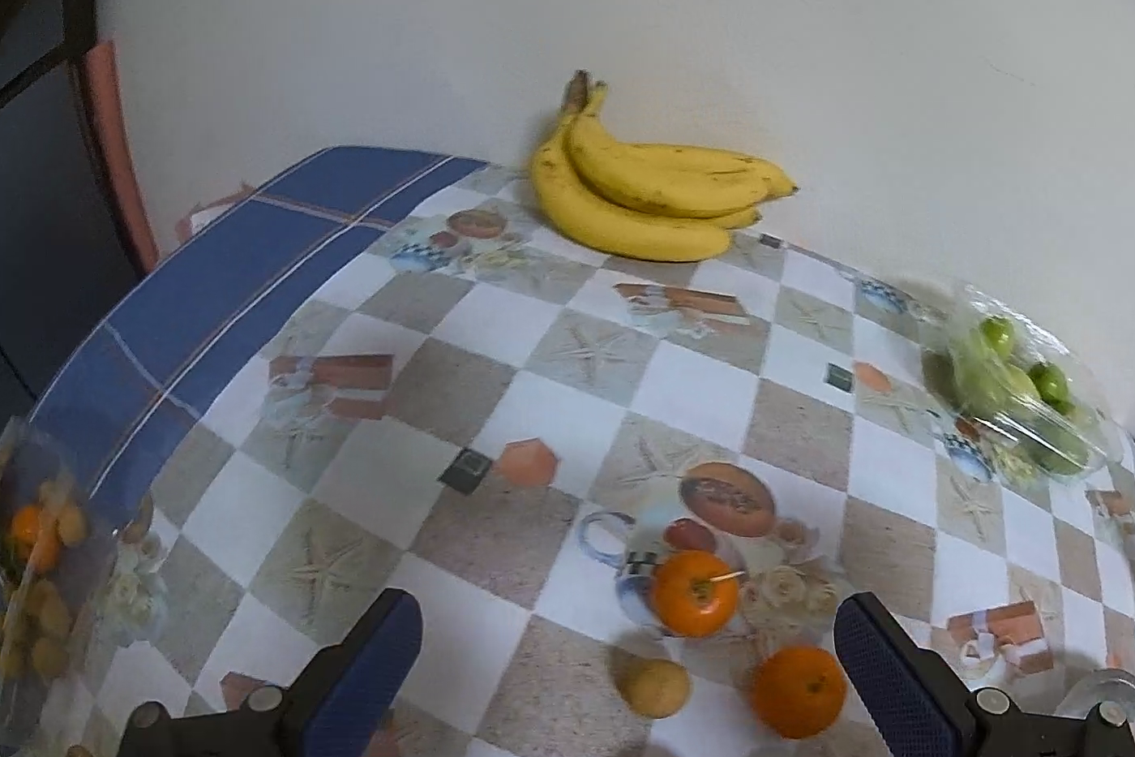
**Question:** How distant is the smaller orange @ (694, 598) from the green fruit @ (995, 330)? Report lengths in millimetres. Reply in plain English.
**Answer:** The distance of the green fruit @ (995, 330) from the smaller orange @ (694, 598) is about 362mm.

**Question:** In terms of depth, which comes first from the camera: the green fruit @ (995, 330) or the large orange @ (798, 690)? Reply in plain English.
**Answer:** From the camera's viewpoint, the closer of the green fruit @ (995, 330) and the large orange @ (798, 690) is the large orange.

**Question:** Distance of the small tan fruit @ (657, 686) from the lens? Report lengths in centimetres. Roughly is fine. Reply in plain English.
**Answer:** The small tan fruit @ (657, 686) has a depth from the camera of 18cm.

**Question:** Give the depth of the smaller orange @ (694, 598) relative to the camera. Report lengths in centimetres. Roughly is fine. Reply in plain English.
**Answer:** The z-distance from the camera to the smaller orange @ (694, 598) is 19cm.

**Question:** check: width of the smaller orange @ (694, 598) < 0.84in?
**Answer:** no

